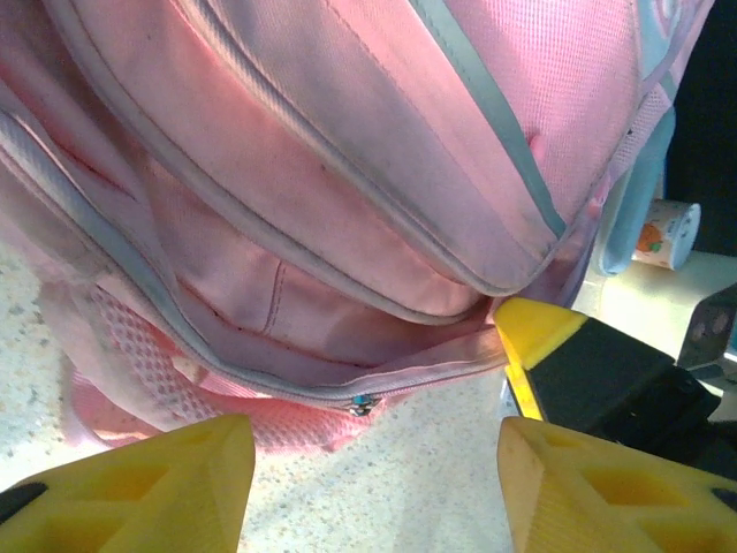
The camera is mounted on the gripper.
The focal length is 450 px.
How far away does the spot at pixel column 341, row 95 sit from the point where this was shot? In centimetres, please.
Roughly 12.9 centimetres.
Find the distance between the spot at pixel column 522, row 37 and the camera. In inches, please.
Approximately 6.8 inches.
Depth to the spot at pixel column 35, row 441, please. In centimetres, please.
Roughly 16.5 centimetres from the viewpoint.
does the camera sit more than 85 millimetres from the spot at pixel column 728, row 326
yes
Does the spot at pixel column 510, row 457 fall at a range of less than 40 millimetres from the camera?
no
